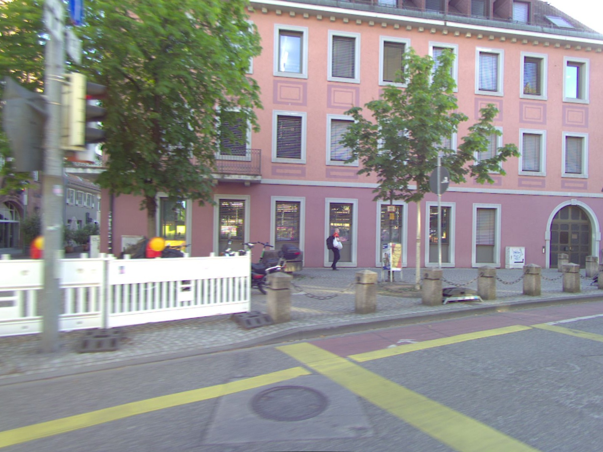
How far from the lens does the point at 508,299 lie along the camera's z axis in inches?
315

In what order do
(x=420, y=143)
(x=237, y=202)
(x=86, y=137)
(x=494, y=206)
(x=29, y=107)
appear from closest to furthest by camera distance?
(x=29, y=107), (x=86, y=137), (x=420, y=143), (x=237, y=202), (x=494, y=206)

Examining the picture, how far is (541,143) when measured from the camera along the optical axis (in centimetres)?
1815

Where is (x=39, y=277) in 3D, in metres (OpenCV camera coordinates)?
(-3.34, 0.64, 4.83)

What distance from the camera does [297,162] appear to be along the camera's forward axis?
53.6 ft

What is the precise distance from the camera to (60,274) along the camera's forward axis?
16.2ft

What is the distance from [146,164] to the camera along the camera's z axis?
28.6 ft

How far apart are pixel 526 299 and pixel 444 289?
209 cm

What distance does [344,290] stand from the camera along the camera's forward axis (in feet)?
30.5

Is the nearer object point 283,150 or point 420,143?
point 420,143

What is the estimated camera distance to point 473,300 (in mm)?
7801

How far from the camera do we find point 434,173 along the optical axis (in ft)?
26.5

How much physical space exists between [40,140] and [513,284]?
38.7 ft

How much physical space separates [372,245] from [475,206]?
5.54 m

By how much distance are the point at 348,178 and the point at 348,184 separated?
0.26 m

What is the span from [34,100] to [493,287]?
1030 cm

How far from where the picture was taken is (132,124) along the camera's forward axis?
8577 mm

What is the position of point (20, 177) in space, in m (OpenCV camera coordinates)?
(-6.23, -1.02, 8.44)

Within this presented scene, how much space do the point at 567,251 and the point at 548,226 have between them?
5.41 ft

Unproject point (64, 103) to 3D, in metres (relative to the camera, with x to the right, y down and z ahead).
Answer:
(-3.01, -1.49, 4.82)

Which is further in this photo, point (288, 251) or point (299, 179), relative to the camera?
point (299, 179)

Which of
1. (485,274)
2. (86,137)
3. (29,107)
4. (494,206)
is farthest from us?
(494,206)

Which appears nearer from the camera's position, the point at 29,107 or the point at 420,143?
the point at 29,107
